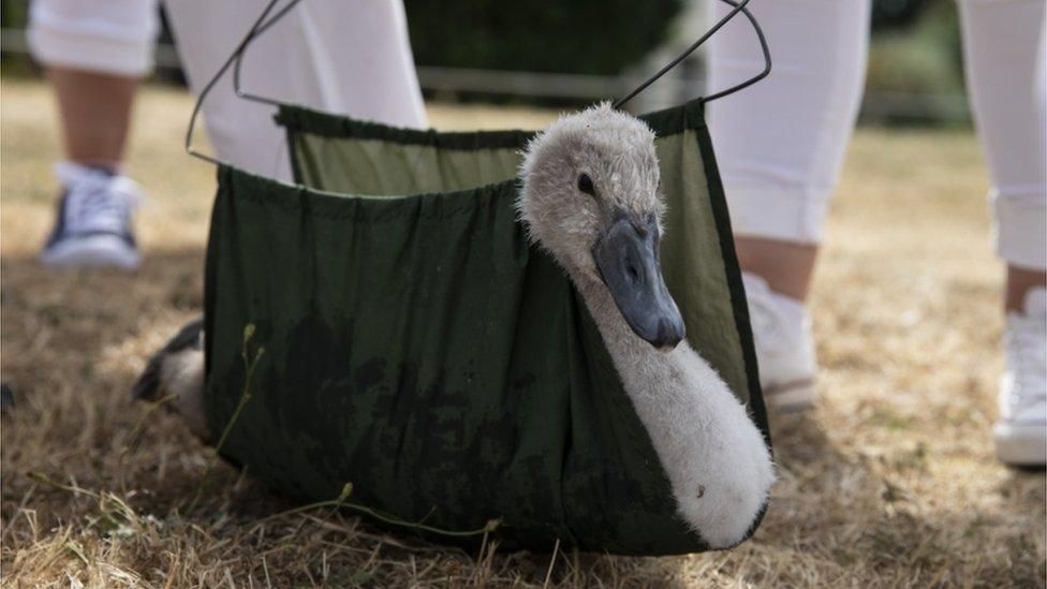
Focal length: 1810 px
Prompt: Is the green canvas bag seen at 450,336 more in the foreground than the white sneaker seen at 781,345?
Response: Yes.

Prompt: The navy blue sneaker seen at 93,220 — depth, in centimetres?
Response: 213.0 centimetres from the camera.

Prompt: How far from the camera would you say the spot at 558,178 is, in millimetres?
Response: It's about 1209 millimetres away.

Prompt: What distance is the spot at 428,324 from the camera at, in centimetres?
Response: That's 126.2 centimetres.

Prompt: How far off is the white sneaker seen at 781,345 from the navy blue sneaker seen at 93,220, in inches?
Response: Around 35.8 inches, point to point.

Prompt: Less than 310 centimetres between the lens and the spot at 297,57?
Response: Yes.

